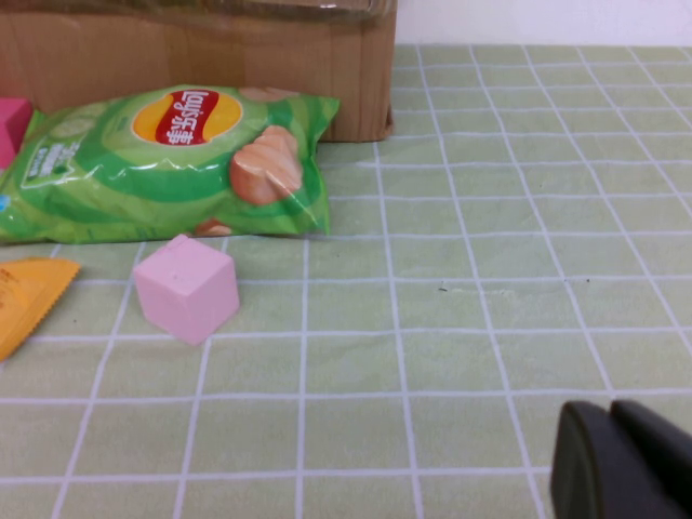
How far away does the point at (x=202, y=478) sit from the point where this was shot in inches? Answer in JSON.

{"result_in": 11.0}

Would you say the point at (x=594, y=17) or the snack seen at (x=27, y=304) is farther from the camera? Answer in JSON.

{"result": "point at (x=594, y=17)"}

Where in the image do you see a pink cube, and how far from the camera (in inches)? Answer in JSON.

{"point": [186, 285], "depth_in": 12.5}

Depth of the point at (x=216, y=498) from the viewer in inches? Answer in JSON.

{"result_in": 10.8}

